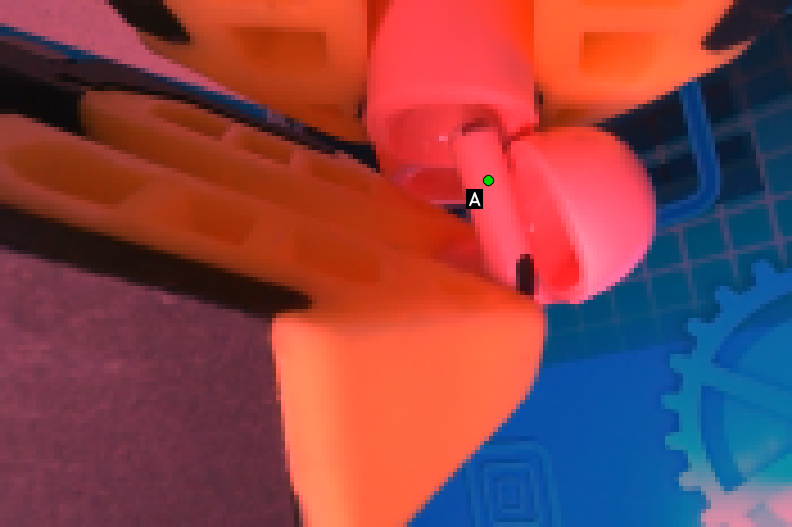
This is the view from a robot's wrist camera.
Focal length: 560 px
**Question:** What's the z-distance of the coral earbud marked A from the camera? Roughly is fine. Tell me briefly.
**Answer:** Depth: 7 cm.

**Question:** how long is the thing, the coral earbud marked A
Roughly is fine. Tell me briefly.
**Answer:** Maybe 2 cm.

